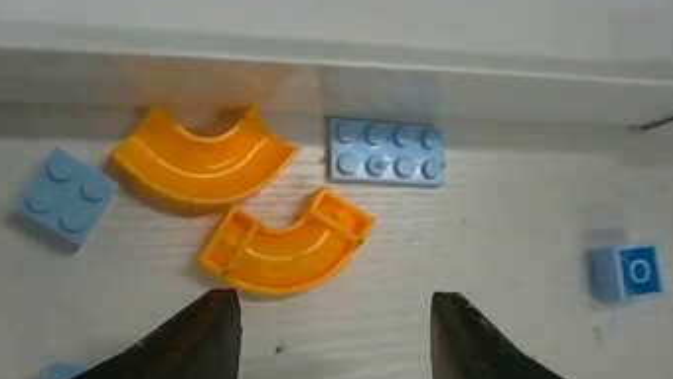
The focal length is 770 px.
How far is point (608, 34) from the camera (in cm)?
23.2
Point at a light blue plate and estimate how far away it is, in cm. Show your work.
Position in the image: (387, 151)
Edges: (329, 148), (447, 155)
Span in the image = sqrt((447 - 329)^2 + (155 - 148)^2) = 118 px
Real span: about 3.2 cm
Distance from the camera = focal length * real span / span in the image = 770 * 3.2 / 118 = 20.9 cm
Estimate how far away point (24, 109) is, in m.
0.173
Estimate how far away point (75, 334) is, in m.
0.171
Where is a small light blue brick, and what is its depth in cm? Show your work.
Position in the image: (68, 198)
Edges: (43, 233), (86, 164)
Span in the image = sqrt((86 - 43)^2 + (233 - 164)^2) = 81 px
Real span: about 1.7 cm
Distance from the camera = focal length * real span / span in the image = 770 * 1.7 / 81 = 16.2 cm
